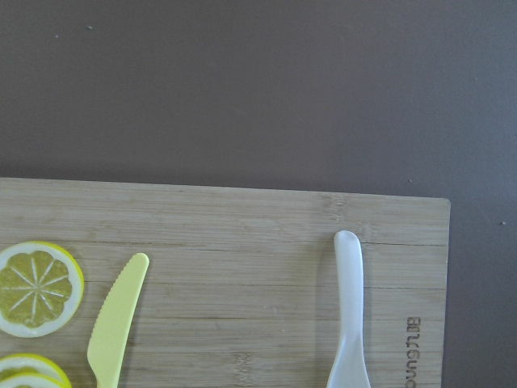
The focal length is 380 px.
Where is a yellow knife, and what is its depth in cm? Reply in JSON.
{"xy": [107, 347], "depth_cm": 23.2}
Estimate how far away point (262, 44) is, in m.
0.27
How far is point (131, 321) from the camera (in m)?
0.23
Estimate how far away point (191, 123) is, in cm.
26.1
